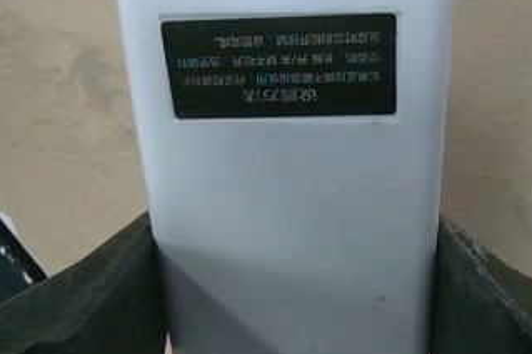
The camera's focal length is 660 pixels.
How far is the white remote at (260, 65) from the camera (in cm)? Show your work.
Actual size: about 5.3 cm
Edge pixels: (127, 65), (449, 65)
Apparent size = 449 - 127 = 322 px
Distance from the camera = focal length * actual size / apparent size = 660 * 5.3 / 322 = 10.9 cm
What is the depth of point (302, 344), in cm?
12.8
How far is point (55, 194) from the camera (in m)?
0.240
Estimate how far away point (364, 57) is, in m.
0.104
